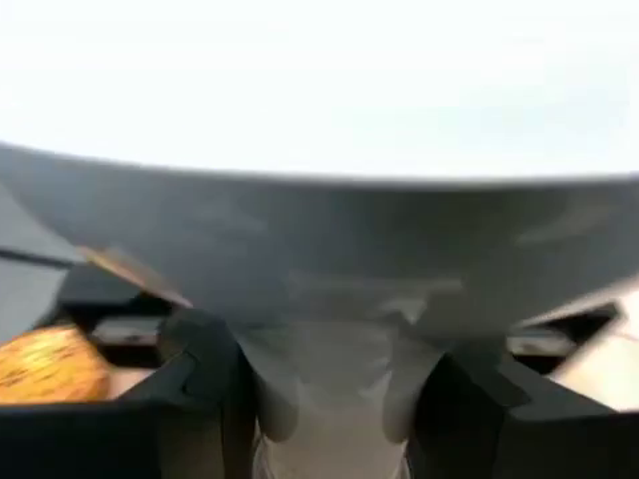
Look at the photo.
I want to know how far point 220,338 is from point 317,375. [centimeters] Roughly 2.1 cm.
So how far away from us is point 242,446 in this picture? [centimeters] 7.4 cm.
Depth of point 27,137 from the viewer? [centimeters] That's 4.4 cm.
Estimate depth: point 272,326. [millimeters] It's 61 mm away.
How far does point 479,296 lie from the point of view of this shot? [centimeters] 5.2 cm from the camera.
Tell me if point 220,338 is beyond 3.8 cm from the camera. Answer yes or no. yes
